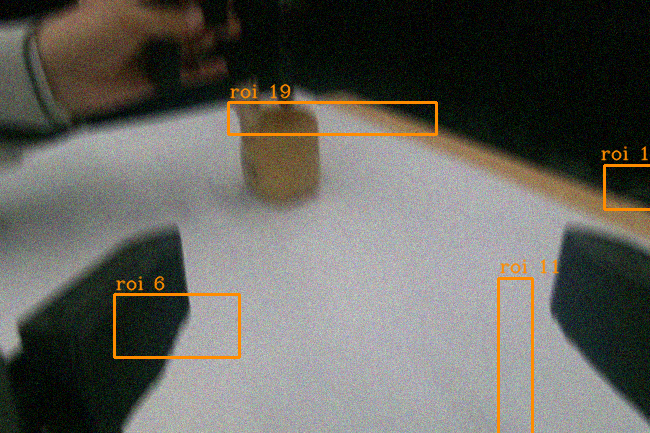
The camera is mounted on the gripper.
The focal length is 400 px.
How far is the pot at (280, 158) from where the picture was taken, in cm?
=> 35.5
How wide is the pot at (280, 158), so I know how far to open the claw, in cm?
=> 7.2
